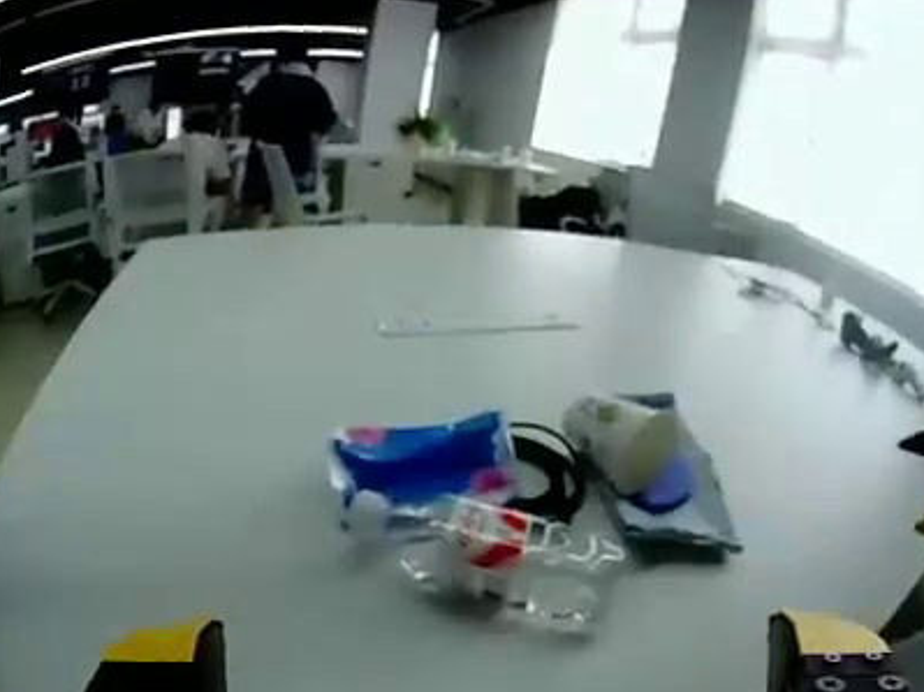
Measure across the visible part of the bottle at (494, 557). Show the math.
Actual size ~ 17.2 cm
Endpoints: (348, 509), (601, 593)
Size in pixels = sqrt((601 - 348)**2 + (593 - 509)**2) = 267 px
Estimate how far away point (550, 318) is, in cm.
73.0
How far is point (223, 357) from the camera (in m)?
0.507
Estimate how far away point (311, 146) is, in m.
2.267
